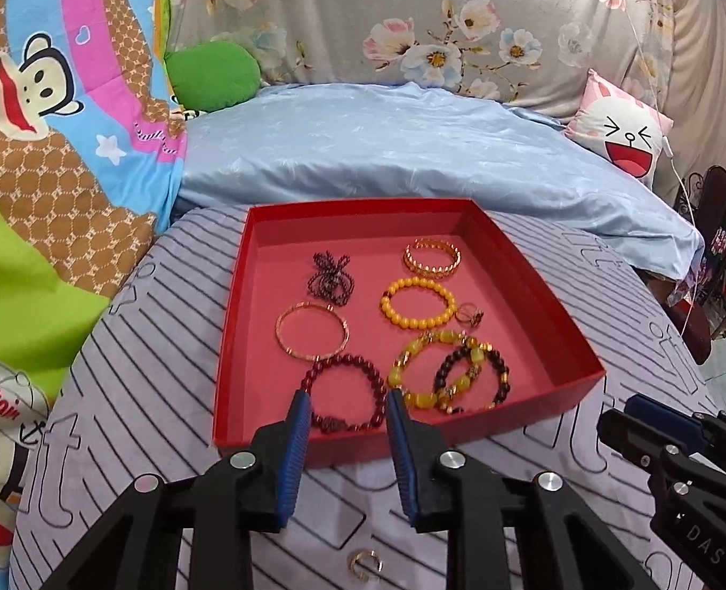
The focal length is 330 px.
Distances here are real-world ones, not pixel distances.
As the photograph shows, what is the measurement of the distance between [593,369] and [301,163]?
0.428 meters

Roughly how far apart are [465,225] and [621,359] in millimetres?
226

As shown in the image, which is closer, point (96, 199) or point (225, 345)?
point (225, 345)

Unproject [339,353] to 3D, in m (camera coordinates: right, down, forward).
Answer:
(-0.017, 0.043, 0.239)

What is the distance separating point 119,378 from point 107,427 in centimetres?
4.5

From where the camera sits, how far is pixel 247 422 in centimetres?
19.1

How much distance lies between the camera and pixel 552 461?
177 mm

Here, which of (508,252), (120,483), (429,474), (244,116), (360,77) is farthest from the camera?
(360,77)

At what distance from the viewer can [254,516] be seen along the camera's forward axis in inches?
2.32

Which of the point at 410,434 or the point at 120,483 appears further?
the point at 120,483

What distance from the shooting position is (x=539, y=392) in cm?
21.7

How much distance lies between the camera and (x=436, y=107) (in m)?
0.865

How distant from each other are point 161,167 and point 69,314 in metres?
0.291

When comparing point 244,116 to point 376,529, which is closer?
point 376,529

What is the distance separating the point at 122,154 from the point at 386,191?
0.412 m

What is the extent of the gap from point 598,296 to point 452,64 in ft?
3.454

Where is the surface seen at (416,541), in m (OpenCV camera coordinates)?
(0.032, 0.136, 0.144)

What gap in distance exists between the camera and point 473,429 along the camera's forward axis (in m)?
0.171

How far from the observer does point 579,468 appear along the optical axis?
170 millimetres

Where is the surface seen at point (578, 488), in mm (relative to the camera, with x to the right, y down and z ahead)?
(150, 128, 159)

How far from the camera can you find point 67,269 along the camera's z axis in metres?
0.266

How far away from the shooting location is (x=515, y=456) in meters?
0.182

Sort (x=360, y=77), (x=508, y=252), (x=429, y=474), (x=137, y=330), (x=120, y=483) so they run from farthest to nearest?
1. (x=360, y=77)
2. (x=508, y=252)
3. (x=137, y=330)
4. (x=120, y=483)
5. (x=429, y=474)
